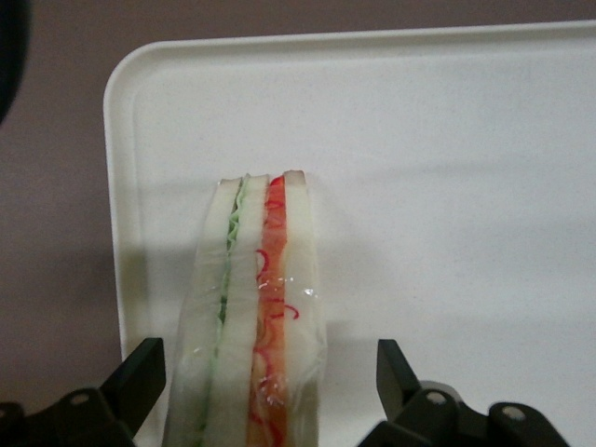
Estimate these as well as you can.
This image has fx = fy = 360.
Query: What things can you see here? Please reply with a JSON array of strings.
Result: ["wrapped sandwich", "white tray", "black gripper fingers", "brownish surface"]
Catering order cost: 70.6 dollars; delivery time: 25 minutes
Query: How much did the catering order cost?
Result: 70.6 dollars
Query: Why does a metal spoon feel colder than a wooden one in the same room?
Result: Metal conducts heat away from your hand faster than wood does.
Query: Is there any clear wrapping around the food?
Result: Yes, the food is wrapped in clear plastic.
Query: Let me know the depth of pixel (579, 110). Answer in cm. Number only.
Result: 20.2
Query: What's the straight distance from the tray seen at (447, 139) over to the sandwich seen at (256, 317)? Answer in cm. Number only.
Result: 14.4
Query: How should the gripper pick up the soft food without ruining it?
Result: Grip it gently from both sides.
Query: From the camera's point of view, which is nearer: the tray seen at (447, 139) or the sandwich seen at (256, 317)?
Result: sandwich
